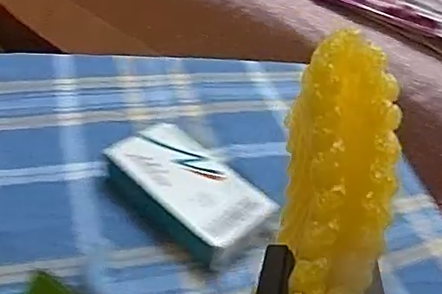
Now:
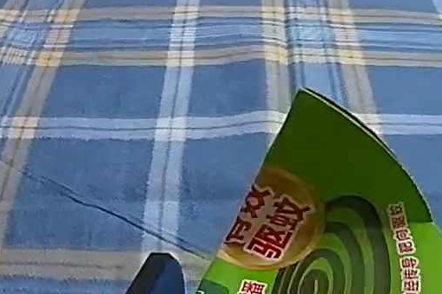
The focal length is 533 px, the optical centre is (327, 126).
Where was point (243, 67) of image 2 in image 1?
out of view
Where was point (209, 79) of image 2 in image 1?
out of view
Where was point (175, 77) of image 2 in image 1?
out of view
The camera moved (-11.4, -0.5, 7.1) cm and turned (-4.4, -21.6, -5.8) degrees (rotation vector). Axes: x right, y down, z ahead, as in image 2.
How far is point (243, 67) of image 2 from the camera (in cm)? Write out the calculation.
Same point in image 1: out of view, so can't triangulate
Depth by eye ≈ 25.1 cm
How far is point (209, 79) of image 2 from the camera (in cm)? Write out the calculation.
Same point in image 1: out of view, so can't triangulate
Depth by eye ≈ 24.2 cm
